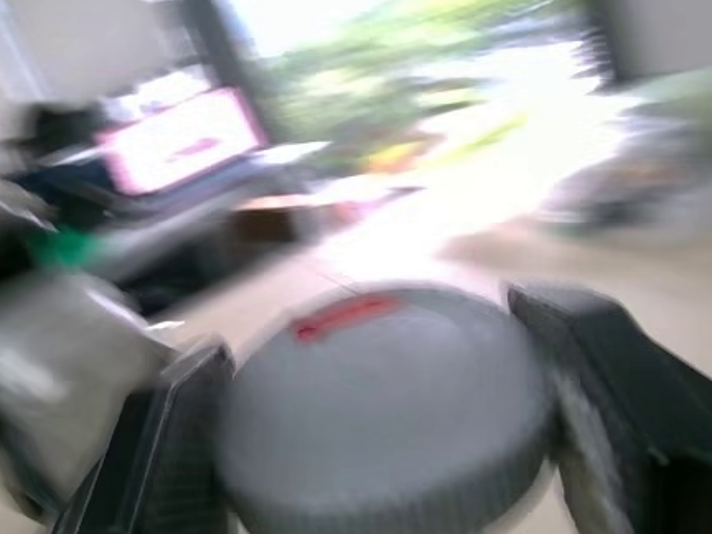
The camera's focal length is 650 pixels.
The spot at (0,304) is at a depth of 233 millimetres.
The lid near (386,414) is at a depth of 83 millimetres.
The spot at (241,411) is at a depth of 91 millimetres.
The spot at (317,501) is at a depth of 74 millimetres.
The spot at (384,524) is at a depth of 73 millimetres.
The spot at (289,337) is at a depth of 103 millimetres.
